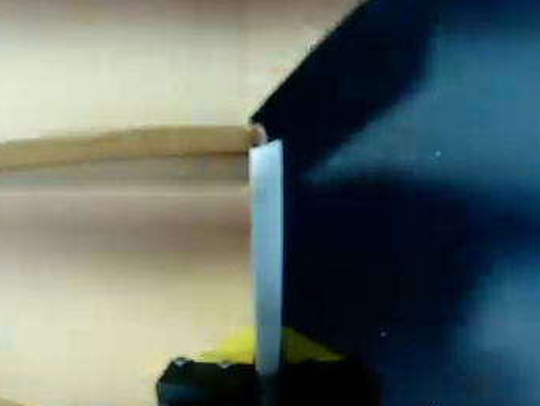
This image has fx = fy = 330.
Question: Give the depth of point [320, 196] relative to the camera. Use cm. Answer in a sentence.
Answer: Along the camera's viewing axis, point [320, 196] is 10.1 cm out.

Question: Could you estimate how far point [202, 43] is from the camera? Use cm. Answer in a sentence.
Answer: The camera is separated from point [202, 43] by 9.3 cm.

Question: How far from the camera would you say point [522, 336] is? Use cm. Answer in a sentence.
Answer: Along the camera's viewing axis, point [522, 336] is 11.4 cm out.

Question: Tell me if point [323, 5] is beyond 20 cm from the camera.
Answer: No.

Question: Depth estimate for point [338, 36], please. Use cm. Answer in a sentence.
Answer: The camera is separated from point [338, 36] by 9.1 cm.

